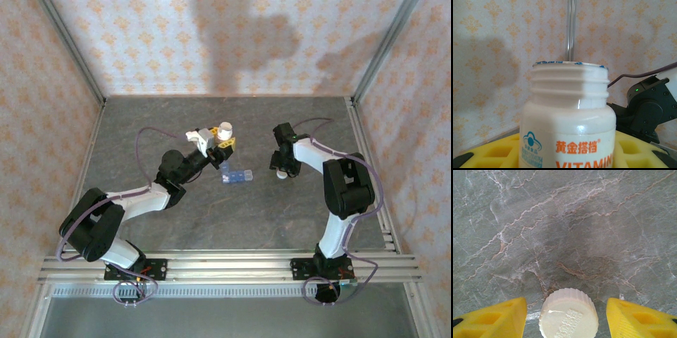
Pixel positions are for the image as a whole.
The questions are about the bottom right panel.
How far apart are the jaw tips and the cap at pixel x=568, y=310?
4 mm.

